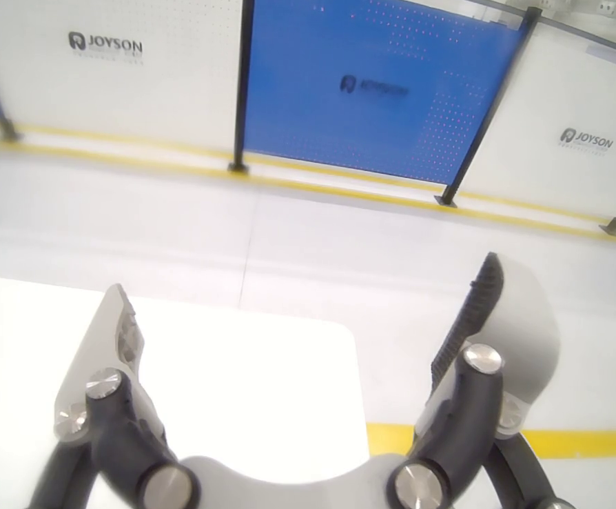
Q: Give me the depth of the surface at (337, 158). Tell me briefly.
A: The surface at (337, 158) sits about 2.15 m away.
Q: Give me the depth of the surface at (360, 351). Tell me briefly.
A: The surface at (360, 351) sits about 1.22 m away.
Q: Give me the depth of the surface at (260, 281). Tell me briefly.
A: The surface at (260, 281) sits about 1.40 m away.
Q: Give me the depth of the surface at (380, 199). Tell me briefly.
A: The surface at (380, 199) sits about 2.07 m away.
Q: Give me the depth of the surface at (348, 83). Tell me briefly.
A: The surface at (348, 83) sits about 1.88 m away.
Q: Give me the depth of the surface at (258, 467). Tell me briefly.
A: The surface at (258, 467) sits about 0.32 m away.
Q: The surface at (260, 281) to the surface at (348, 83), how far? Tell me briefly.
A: My estimate is 1.25 m.
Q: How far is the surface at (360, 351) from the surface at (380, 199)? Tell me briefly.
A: Close to 1.13 m.
